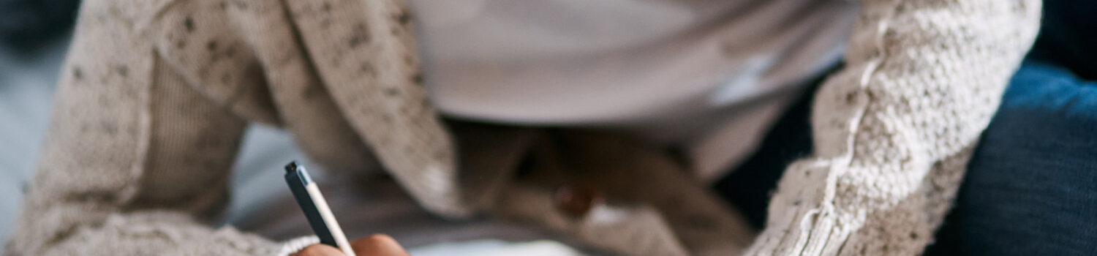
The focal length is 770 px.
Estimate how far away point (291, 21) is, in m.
0.612
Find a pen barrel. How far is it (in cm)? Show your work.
Pixel: (309, 208)
Endpoints: (289, 172), (333, 246)
Apparent size = √((333 - 289)² + (246 - 172)²) = 86 px
True size ≈ 5.0 cm
Distance = focal length · true size / apparent size = 770 · 5.0 / 86 = 44.8 cm
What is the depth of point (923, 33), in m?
0.536
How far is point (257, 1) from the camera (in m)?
0.570
